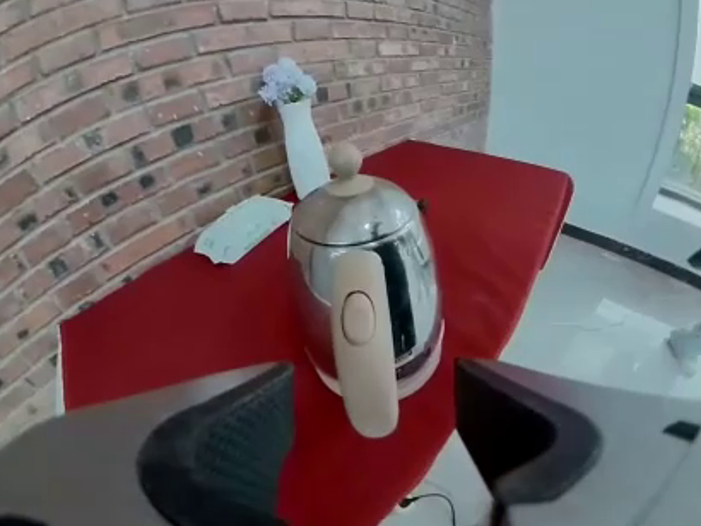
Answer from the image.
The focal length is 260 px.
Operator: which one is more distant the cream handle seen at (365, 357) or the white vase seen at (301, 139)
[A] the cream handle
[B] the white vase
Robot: B
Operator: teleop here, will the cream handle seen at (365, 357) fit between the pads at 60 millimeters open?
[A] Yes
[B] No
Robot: A
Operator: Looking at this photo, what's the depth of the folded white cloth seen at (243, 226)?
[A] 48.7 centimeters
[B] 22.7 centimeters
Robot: A
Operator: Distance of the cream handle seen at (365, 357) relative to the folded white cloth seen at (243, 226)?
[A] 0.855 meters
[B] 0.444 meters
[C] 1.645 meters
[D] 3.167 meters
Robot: B
